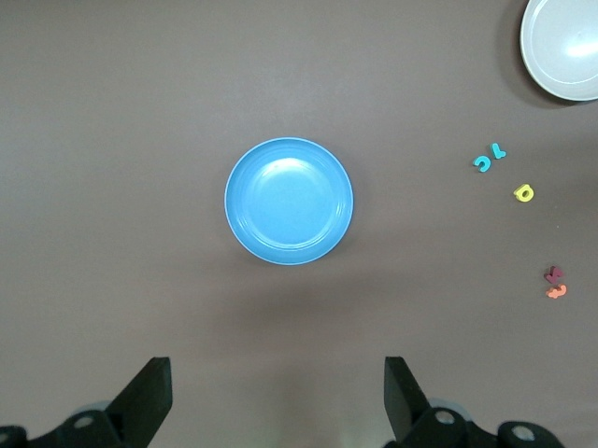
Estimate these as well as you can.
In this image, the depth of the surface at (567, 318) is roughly 622 mm.
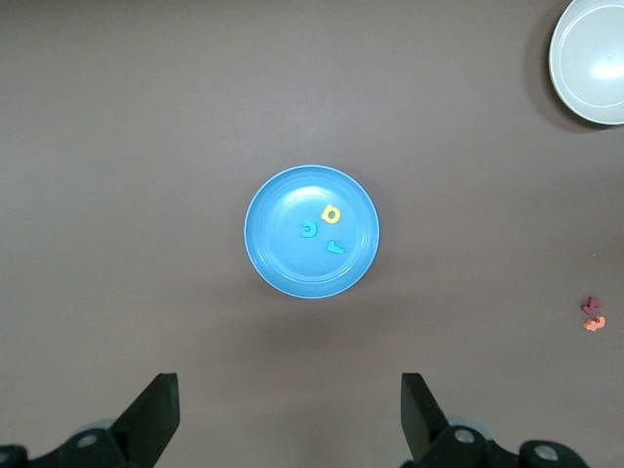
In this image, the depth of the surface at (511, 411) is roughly 624 mm.
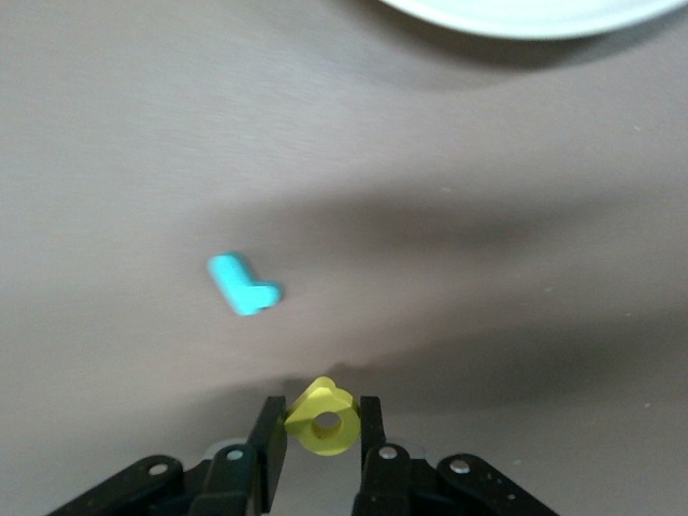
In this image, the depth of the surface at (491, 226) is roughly 160 mm.
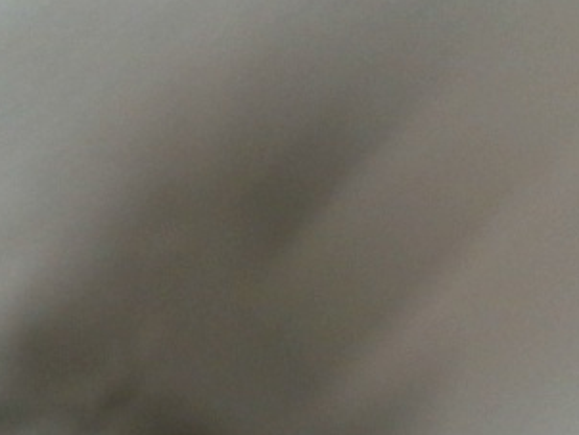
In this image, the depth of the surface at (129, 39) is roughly 195 mm.
